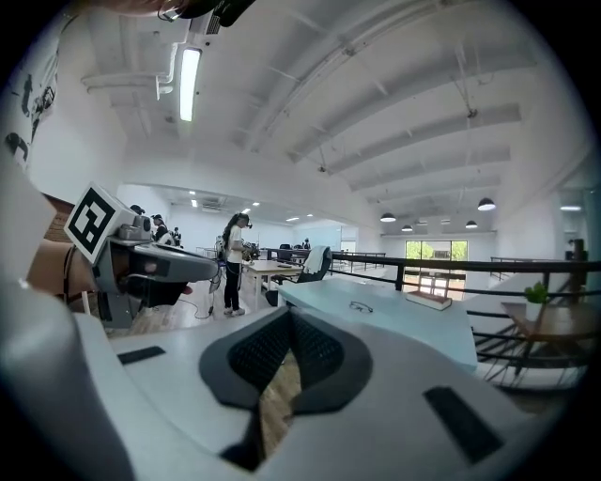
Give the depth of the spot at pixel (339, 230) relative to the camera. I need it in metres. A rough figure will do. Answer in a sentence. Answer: Seen from the camera, the spot at pixel (339, 230) lies at a depth of 6.4 m.
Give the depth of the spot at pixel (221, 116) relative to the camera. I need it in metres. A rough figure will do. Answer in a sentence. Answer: Seen from the camera, the spot at pixel (221, 116) lies at a depth of 2.2 m.
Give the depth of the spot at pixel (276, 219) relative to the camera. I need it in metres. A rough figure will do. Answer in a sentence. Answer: Seen from the camera, the spot at pixel (276, 219) lies at a depth of 6.2 m.
